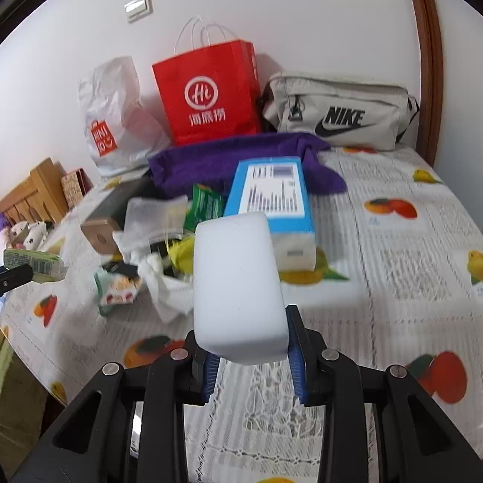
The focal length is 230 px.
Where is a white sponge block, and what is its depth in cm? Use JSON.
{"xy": [240, 319], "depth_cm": 7.1}
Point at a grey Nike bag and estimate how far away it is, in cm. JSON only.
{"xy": [364, 113], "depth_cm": 38.9}
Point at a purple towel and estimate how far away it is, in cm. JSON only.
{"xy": [209, 163], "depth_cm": 46.0}
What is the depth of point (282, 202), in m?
0.224
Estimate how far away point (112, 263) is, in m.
0.276
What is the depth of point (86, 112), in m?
0.389
